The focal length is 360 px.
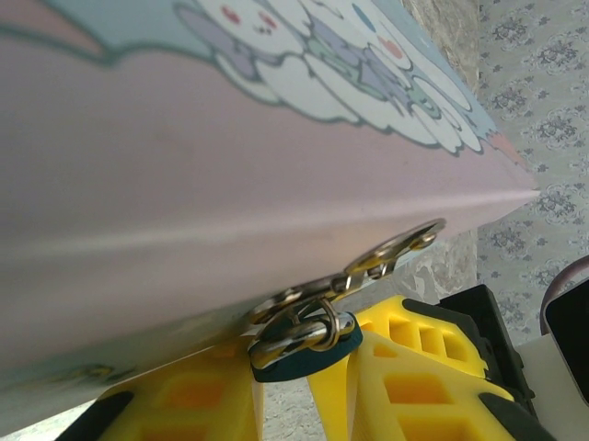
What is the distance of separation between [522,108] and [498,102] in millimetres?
39

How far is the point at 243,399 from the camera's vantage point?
6.6 centimetres

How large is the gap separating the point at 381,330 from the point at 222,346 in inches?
2.44

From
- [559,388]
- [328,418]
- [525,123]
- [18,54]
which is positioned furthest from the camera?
[525,123]

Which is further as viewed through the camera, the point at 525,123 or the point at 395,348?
the point at 525,123

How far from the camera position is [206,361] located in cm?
7.5

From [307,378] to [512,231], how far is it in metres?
0.586

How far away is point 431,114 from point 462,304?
0.388 feet

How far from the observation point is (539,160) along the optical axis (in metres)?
0.566

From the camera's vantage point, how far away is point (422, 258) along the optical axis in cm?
38.6

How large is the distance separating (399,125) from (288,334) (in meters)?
0.045

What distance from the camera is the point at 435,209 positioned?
0.067 meters

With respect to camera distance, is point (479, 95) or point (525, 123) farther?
point (479, 95)

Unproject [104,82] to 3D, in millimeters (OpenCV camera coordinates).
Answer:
(-18, -13, 34)

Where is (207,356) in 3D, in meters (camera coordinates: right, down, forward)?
(-0.020, 0.029, 0.078)

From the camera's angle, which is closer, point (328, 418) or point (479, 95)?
point (328, 418)

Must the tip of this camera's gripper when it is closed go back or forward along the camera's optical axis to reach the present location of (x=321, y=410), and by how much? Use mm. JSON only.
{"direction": "forward", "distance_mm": 25}

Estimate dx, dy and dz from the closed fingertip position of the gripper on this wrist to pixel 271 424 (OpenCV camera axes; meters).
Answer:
(-0.017, 0.086, 0.119)

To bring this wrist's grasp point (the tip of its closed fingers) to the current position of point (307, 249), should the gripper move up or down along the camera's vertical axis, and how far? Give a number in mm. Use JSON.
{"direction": "up", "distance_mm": 31}

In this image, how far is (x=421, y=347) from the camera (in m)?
0.127

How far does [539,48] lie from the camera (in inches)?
22.34

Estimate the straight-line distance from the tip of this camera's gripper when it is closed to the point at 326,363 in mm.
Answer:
21

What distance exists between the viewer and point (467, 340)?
13.8 cm

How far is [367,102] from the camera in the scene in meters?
0.067

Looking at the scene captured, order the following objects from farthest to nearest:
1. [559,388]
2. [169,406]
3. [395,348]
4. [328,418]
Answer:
[559,388]
[328,418]
[395,348]
[169,406]

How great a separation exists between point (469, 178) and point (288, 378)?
5.9 centimetres

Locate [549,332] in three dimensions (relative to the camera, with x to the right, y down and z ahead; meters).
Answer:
(0.099, 0.044, 0.140)
